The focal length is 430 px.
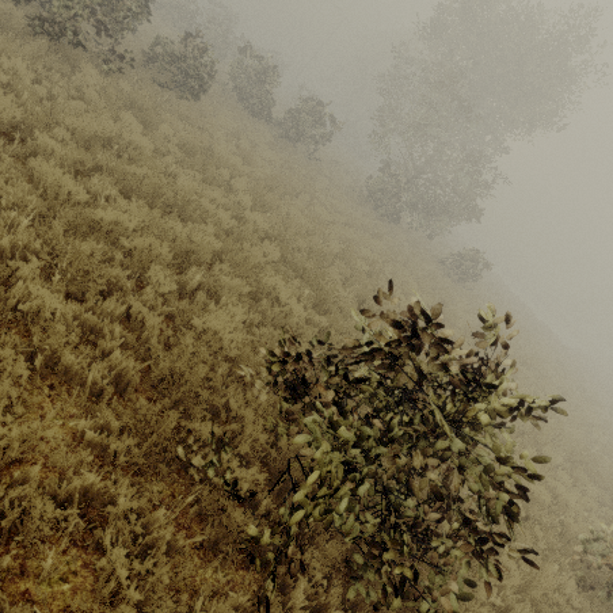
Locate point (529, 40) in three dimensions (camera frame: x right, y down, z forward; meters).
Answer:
(10.95, -13.03, 20.59)

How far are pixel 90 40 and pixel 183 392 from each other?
515 inches

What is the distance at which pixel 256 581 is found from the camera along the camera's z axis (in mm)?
3950

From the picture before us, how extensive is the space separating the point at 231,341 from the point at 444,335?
10.5 ft

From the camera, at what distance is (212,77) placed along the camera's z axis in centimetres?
1600

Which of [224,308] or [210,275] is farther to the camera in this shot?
[210,275]

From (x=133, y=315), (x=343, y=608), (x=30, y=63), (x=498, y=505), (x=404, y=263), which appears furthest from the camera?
(x=404, y=263)

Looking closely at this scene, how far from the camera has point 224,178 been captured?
11277 mm

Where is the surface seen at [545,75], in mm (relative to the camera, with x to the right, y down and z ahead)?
(12990, -12503, 22660)

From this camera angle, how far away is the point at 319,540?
418 centimetres

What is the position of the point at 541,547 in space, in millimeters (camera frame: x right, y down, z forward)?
(3841, 3921, 6686)

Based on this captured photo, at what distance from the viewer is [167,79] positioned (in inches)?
600

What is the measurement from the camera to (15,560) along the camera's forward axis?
10.2ft

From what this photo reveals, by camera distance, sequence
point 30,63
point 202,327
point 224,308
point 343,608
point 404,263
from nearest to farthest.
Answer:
1. point 343,608
2. point 202,327
3. point 224,308
4. point 30,63
5. point 404,263

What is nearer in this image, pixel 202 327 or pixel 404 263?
pixel 202 327

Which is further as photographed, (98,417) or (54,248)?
(54,248)

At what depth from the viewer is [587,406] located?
18.6 metres

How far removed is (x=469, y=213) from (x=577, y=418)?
552 inches

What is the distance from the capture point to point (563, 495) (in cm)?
871

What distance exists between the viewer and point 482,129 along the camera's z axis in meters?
26.3

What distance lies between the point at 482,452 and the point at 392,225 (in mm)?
20830

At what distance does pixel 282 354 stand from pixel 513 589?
4613mm

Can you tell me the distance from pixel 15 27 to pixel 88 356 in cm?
928
